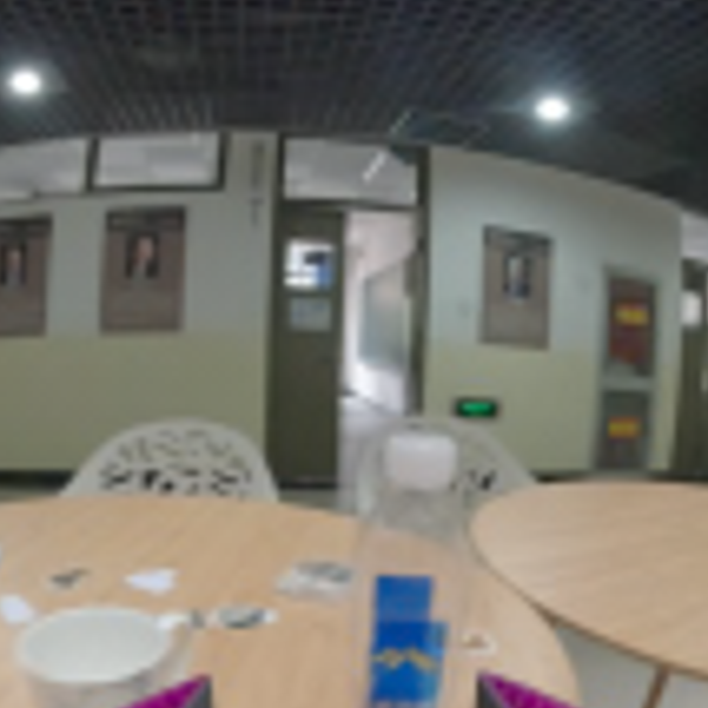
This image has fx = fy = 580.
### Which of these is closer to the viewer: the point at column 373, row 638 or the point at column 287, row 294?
The point at column 373, row 638.

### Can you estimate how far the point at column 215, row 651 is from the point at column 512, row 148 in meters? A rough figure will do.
4.5 m.

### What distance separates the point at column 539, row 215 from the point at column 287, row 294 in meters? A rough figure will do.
2.2 m.

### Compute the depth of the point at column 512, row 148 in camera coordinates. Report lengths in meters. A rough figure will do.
4.3 m.

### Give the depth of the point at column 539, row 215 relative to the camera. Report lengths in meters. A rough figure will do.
4.7 m.

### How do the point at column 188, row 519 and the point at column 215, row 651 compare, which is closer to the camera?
The point at column 215, row 651.

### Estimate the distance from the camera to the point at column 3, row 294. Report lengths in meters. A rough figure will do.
3.9 m.

